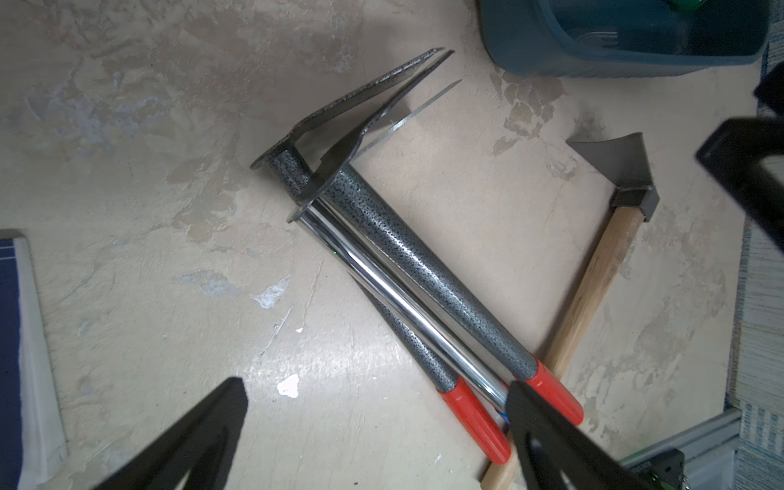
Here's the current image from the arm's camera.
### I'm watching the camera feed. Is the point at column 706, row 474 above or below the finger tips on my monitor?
Below.

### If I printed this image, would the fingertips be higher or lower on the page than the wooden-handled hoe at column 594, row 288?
Lower.

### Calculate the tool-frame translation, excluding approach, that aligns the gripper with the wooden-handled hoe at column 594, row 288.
Right by 0.228 m, down by 0.088 m.

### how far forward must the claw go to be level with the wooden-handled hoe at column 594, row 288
About 0.174 m.

